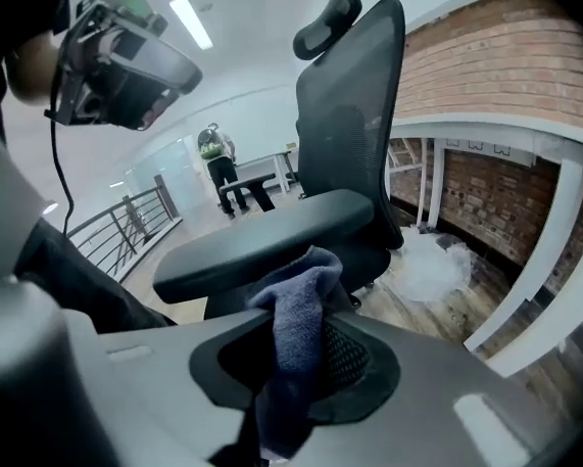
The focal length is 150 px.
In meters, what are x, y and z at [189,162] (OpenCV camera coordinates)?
(-2.430, -1.666, 3.138)

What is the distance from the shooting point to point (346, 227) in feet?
0.455

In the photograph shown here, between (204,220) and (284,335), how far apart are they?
10.797 feet

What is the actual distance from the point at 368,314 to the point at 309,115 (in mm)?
862

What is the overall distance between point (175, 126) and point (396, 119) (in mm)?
4124

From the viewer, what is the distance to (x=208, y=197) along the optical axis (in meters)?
3.612

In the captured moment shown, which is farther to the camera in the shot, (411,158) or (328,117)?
(411,158)

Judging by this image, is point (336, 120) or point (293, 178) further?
point (293, 178)

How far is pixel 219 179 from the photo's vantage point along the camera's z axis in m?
2.111

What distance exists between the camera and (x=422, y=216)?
1.046 m

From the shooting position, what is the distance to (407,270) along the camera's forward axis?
0.709m

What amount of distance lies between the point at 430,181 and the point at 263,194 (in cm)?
118.2

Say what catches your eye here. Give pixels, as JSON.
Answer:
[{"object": "ceiling light strip", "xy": [192, 22]}, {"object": "cloth", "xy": [297, 320]}]

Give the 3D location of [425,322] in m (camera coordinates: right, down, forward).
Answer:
(0.572, 0.385, 0.477)

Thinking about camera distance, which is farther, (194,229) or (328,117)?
(194,229)

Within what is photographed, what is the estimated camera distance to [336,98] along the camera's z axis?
1.062 feet

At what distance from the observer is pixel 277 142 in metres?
2.926

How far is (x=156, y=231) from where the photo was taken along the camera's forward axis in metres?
2.966
